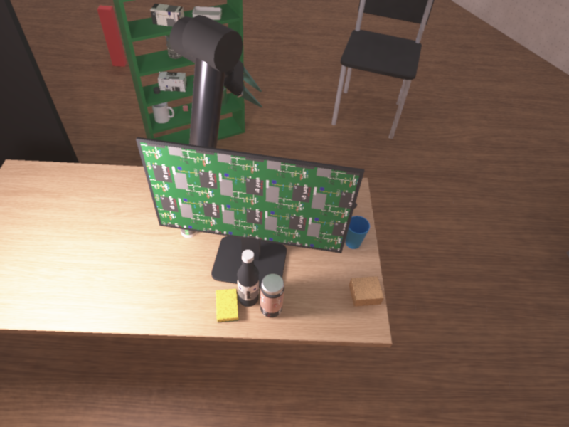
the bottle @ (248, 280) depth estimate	1.17 metres
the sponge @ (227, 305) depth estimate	1.25 metres
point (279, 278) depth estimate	1.18 metres
